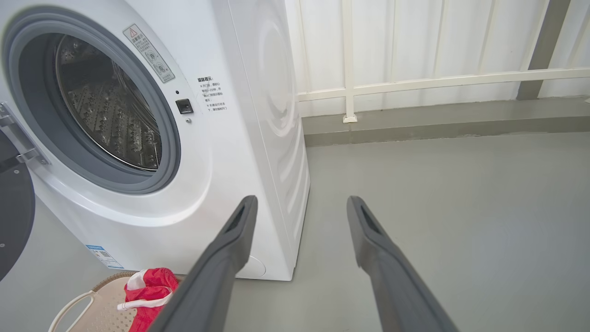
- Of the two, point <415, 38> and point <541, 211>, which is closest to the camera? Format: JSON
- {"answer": "point <541, 211>"}
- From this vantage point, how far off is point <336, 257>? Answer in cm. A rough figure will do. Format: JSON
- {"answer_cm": 62}
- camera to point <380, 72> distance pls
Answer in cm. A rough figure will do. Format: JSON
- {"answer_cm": 112}
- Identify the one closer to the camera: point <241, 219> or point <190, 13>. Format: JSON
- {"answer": "point <241, 219>"}
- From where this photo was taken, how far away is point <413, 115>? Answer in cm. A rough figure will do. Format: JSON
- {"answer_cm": 116}
